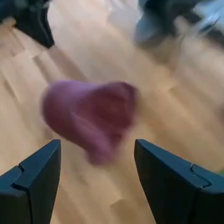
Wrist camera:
Is it the surface at [125, 144] or the surface at [21, 35] that's closer to the camera? the surface at [125, 144]
Is it the surface at [42, 176] or the surface at [168, 95] that's closer to the camera? the surface at [42, 176]
Is it the surface at [137, 186] or the surface at [31, 65] that's closer to the camera? the surface at [137, 186]
